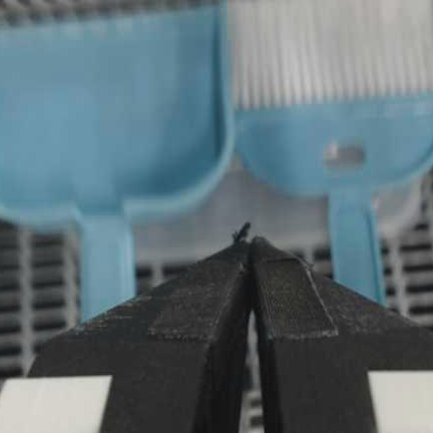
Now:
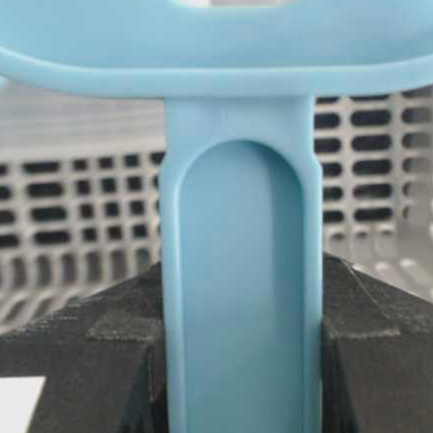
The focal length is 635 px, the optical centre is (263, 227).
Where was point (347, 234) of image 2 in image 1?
out of view
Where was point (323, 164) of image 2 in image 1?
[422, 282]
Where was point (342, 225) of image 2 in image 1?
out of view
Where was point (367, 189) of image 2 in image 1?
out of view
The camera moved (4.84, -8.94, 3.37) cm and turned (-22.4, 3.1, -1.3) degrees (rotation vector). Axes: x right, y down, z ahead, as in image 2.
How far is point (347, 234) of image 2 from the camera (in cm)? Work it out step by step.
In image 1: out of view, so can't triangulate
Estimated depth: about 38.4 cm
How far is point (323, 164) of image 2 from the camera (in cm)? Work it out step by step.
In image 1: (422, 282)
Lens distortion: small
Corrected for the turn = (422, 282) rotated by (22.4, -3.1, 1.3) degrees = (393, 32)
Shift in y = 32 - 164 = -132 px
Pixels from centre = 32 - 227 = -195 px
Depth = (focal length * move down - pixels from centre * move ahead) / shift = (635 * (-8.94) - (-195) * 3.37) / (-132) = (-5676.9 - (-657.15)) / (-132) = -5019.75 / (-132) = 38.0 cm
